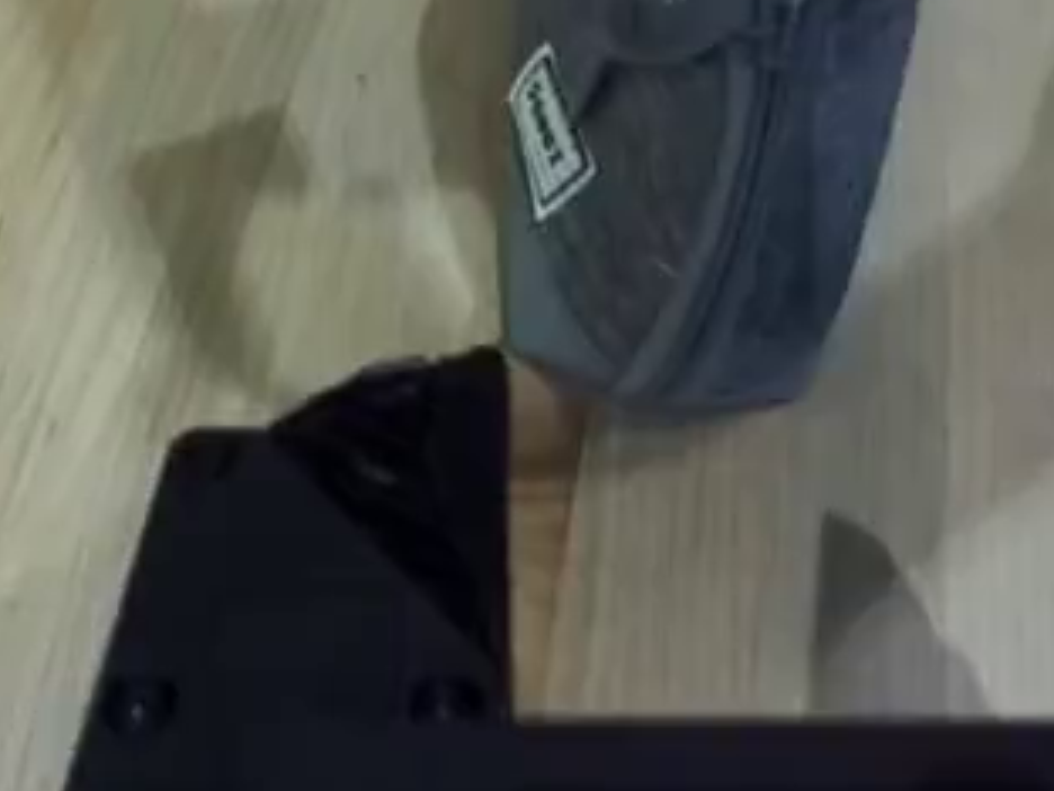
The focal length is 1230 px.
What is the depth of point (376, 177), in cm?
31.4
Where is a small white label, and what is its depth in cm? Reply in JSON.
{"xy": [548, 143], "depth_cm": 28.1}
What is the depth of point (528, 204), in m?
0.289
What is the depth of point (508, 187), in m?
0.309
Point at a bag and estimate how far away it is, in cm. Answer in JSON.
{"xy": [707, 52], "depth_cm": 24.2}
